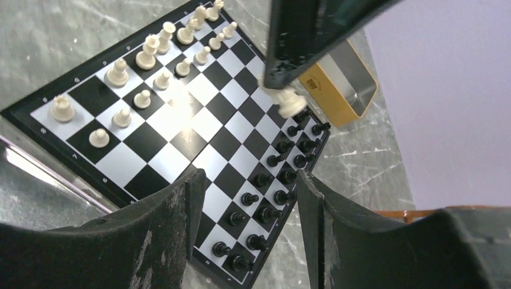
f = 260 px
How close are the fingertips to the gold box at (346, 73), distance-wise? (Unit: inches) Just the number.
17.2

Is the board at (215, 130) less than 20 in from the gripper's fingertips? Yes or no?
yes

